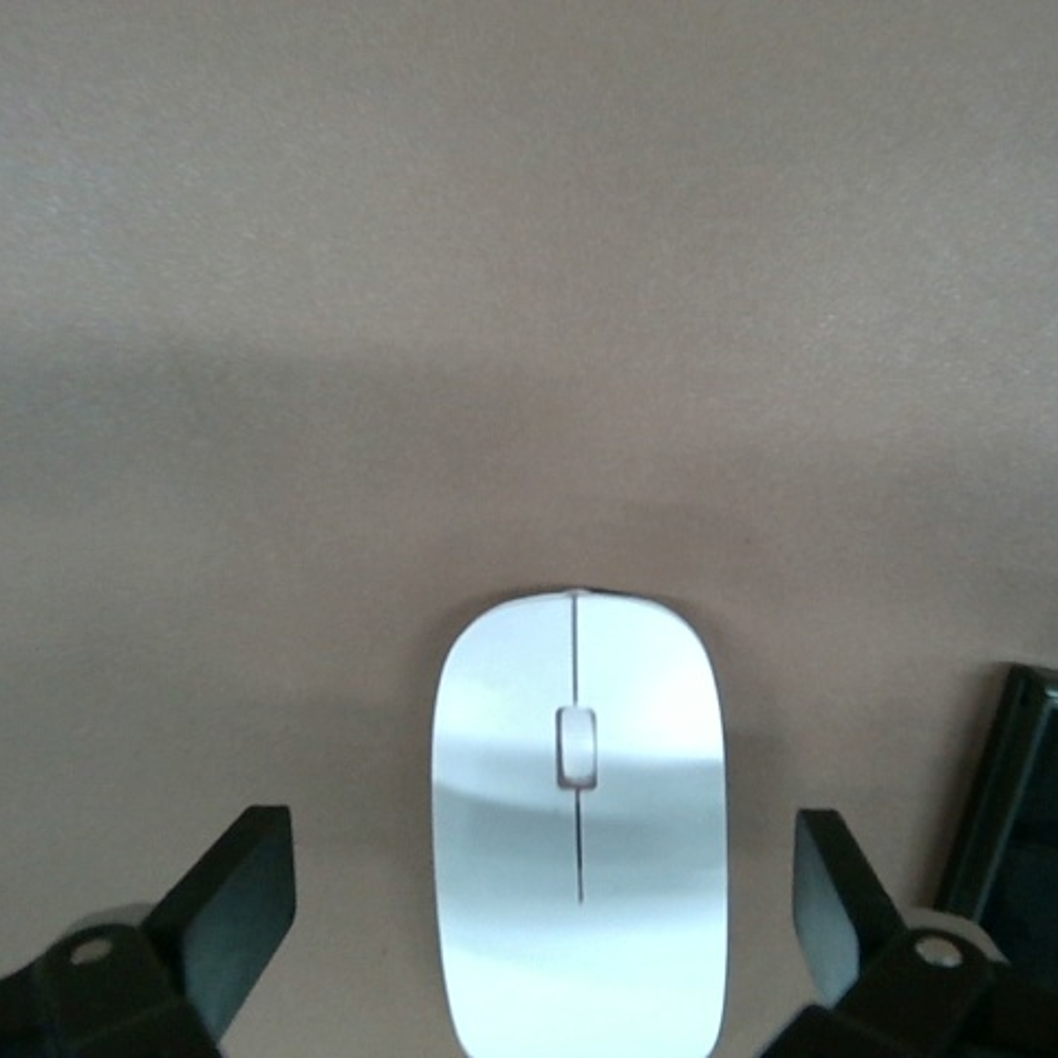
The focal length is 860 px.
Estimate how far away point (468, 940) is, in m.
0.16
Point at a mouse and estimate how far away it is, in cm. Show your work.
Position in the image: (578, 772)
Endpoints: (433, 823), (726, 823)
Apparent size = 726 - 433 = 293 px
Physical size ≈ 5.4 cm
Depth = focal length * physical size / apparent size = 860 * 5.4 / 293 = 15.8 cm
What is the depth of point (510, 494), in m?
0.17
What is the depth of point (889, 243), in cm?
15.9
